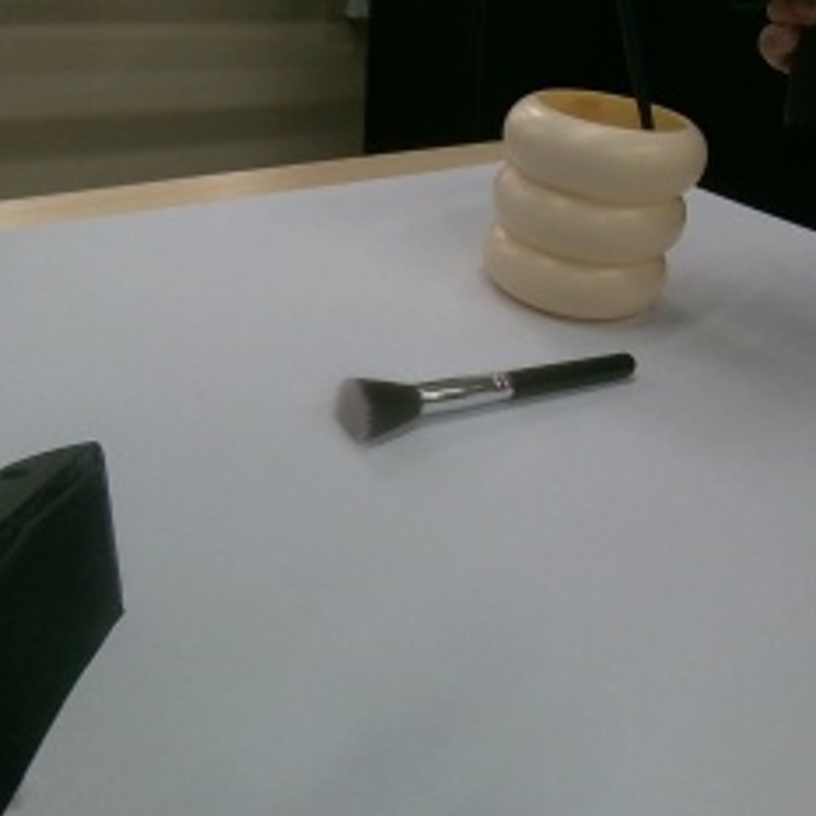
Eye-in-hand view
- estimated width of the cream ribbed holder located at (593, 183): 98 mm.
